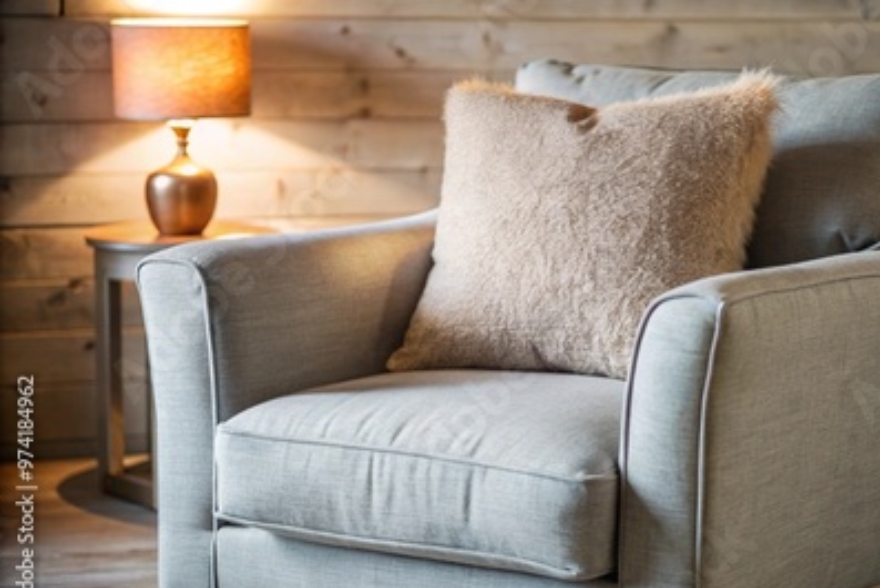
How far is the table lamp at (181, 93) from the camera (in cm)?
306.1
